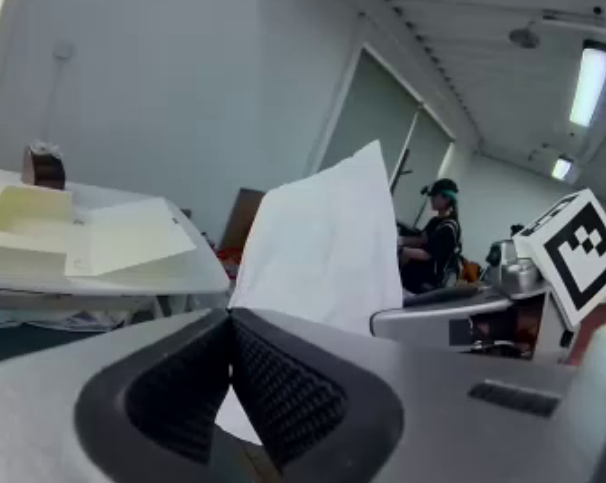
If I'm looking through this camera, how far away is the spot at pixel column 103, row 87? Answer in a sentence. Along the camera's viewing axis, the spot at pixel column 103, row 87 is 0.98 m out.
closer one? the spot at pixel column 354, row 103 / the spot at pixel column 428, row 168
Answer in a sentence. Of the two, the spot at pixel column 354, row 103 and the spot at pixel column 428, row 168, the one nearest the camera is the spot at pixel column 354, row 103.
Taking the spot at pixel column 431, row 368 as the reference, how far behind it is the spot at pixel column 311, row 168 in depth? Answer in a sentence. The spot at pixel column 311, row 168 sits deeper in the scene than the spot at pixel column 431, row 368, by 2.15 m.
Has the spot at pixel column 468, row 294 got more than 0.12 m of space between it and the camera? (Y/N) Y
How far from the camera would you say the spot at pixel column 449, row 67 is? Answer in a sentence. In camera coordinates, the spot at pixel column 449, row 67 has a depth of 2.67 m.
